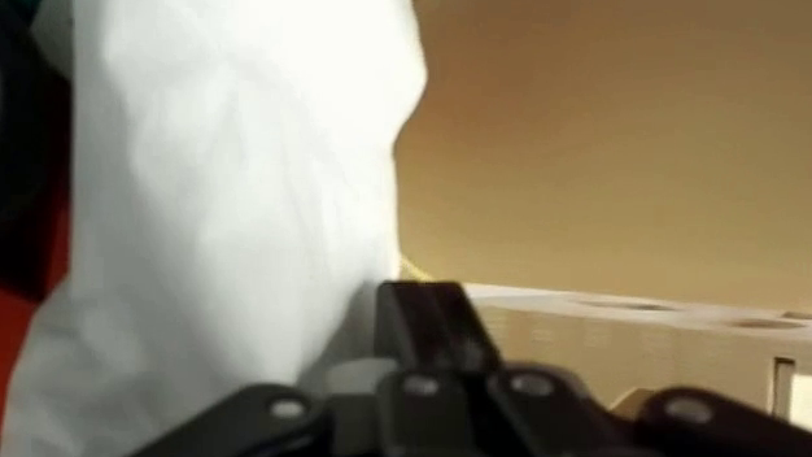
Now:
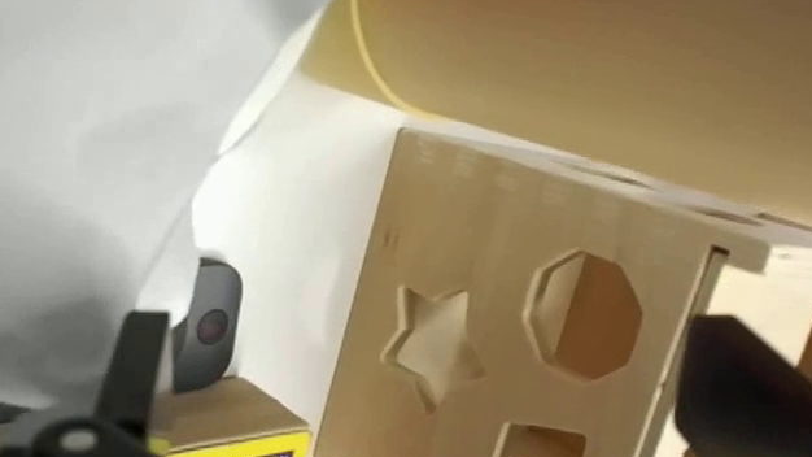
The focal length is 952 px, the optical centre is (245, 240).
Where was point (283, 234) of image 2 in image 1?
hidden
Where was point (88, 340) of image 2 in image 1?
out of view
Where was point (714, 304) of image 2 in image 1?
[794, 412]
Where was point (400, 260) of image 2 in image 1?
hidden
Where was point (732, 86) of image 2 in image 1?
[782, 201]
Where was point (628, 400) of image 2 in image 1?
out of view
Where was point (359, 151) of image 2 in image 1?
hidden
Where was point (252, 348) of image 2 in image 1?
out of view
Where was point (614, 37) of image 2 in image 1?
[645, 176]
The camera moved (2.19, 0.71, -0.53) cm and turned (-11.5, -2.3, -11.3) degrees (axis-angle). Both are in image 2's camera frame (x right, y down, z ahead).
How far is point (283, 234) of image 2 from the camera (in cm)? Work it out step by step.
Same point in image 1: hidden, so can't triangulate
Depth by eye: about 33.8 cm
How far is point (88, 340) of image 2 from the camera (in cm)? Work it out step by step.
Same point in image 1: out of view, so can't triangulate
Depth by eye: about 15.2 cm
